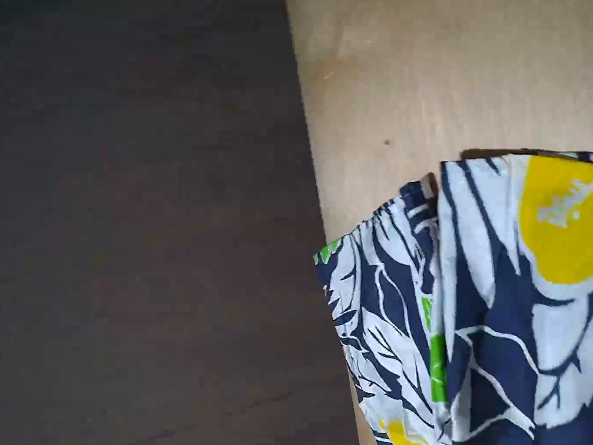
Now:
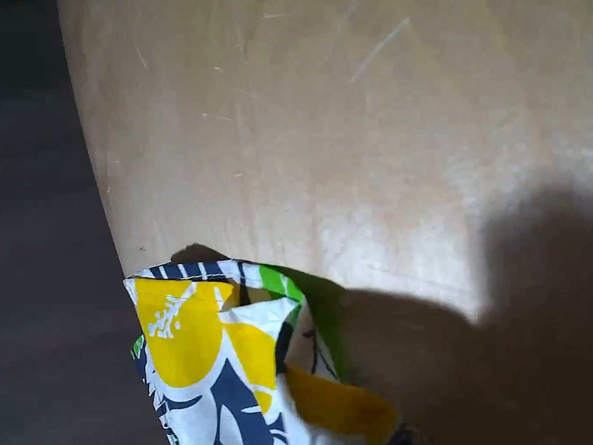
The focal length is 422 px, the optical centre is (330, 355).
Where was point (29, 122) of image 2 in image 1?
[183, 8]
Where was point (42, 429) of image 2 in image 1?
[181, 323]
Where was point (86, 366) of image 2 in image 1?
[227, 267]
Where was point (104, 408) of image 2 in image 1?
[239, 309]
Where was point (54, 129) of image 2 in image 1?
[209, 16]
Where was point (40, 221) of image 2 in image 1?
[191, 113]
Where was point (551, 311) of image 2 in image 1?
out of view
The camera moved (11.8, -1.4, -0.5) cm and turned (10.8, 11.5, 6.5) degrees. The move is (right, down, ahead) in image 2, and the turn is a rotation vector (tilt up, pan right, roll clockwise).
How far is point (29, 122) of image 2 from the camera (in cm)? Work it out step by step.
Match in image 1: (183, 8)
Lens distortion: too large to triangulate
Depth by eye ≈ 76.8 cm
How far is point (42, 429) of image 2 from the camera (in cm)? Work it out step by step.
Match in image 1: (181, 323)
Lens distortion: too large to triangulate
Depth by eye ≈ 94.2 cm
